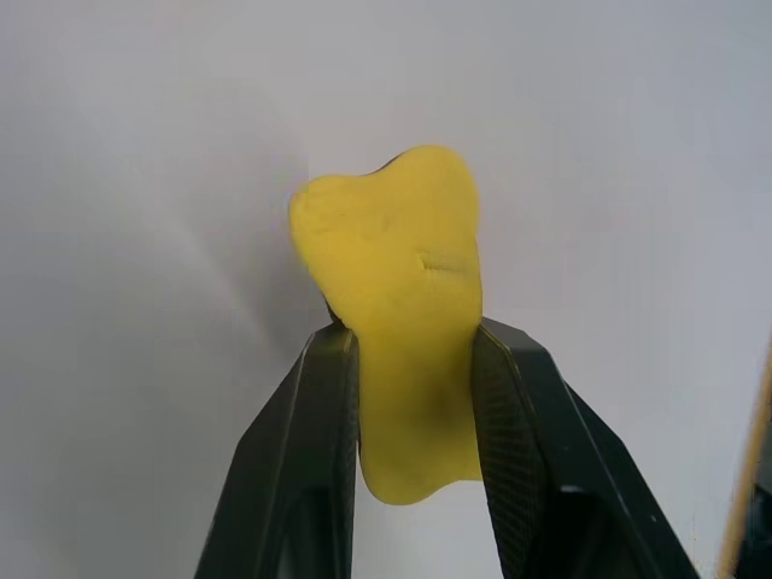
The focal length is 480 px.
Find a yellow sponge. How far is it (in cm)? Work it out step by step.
Position in the image: (384, 240)
Edge pixels: (372, 173), (463, 477)
Size in pixels = sqrt((463 - 372)**2 + (477 - 173)**2) = 317 px
Real size ~ 6.3 cm
Depth = focal length * real size / size in pixels = 480 * 6.3 / 317 = 9.5 cm
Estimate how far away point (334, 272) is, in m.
0.09
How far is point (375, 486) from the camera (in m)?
0.10
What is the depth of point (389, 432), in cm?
9.1
